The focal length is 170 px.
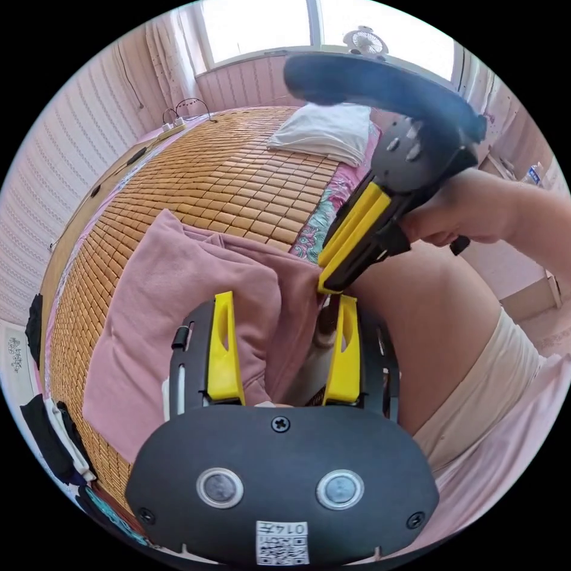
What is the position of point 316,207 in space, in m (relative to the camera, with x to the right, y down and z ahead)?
(0.060, -0.153, 0.310)

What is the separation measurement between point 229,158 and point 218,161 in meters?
0.04

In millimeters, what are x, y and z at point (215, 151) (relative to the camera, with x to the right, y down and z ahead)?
(-246, -469, 458)

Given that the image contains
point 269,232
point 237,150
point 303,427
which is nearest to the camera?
point 303,427

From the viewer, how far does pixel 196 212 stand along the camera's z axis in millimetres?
334

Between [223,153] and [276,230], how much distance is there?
1.365ft

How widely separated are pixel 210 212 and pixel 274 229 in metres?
0.16

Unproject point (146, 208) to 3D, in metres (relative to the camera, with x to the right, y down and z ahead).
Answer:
(-0.419, -0.235, 0.382)

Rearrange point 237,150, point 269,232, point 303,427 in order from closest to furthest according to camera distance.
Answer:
point 303,427, point 269,232, point 237,150

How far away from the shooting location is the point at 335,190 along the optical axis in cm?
33.0

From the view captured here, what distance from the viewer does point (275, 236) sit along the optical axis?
11.34 inches

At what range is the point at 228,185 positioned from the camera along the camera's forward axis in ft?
1.18

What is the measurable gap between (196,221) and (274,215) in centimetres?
17.1

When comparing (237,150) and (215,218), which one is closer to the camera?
(215,218)

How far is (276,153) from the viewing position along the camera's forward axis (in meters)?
0.40

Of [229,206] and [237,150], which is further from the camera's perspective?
[237,150]

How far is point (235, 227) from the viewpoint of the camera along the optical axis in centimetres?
30.4

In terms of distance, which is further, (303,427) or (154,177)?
(154,177)

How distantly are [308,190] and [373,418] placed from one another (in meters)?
0.38

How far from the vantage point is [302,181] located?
0.34m

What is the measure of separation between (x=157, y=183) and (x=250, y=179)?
39.3 centimetres

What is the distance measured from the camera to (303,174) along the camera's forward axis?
0.35 meters

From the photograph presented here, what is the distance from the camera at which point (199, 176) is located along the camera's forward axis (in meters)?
0.40
